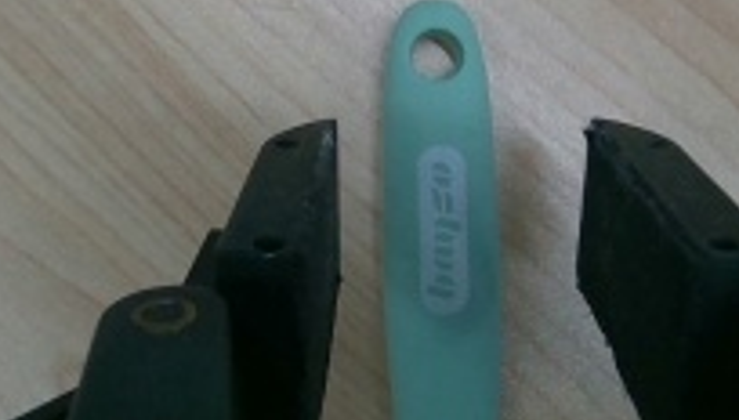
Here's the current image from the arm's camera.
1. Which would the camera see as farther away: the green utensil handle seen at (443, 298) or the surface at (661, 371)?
the green utensil handle seen at (443, 298)
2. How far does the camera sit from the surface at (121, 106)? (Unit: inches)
4.8 in
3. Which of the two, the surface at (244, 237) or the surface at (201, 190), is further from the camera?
the surface at (201, 190)
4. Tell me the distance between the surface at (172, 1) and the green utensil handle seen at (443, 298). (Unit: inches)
2.5 in
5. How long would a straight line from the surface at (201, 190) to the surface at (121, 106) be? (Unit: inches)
0.7 in
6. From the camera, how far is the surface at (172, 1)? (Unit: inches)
4.8 in
